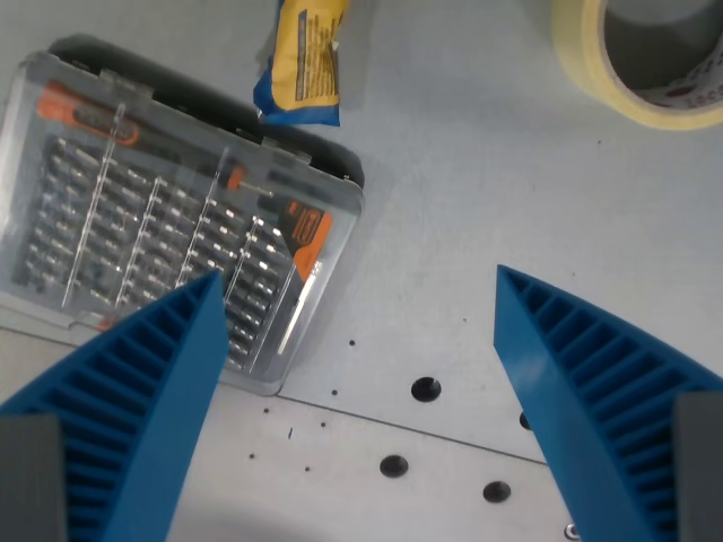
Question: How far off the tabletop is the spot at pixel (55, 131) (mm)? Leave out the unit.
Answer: 21

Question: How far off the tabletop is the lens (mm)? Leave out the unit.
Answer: 347

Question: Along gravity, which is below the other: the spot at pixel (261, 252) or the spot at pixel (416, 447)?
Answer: spot at pixel (416, 447)

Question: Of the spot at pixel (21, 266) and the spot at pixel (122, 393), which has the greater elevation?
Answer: spot at pixel (122, 393)

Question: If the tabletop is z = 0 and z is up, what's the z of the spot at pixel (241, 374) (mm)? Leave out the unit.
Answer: 24

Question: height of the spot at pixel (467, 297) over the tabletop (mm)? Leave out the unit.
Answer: 0

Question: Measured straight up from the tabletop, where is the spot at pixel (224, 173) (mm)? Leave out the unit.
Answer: 19

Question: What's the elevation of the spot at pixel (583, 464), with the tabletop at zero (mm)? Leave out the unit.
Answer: 260

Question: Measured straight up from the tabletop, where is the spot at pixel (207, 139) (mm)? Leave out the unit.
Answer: 17

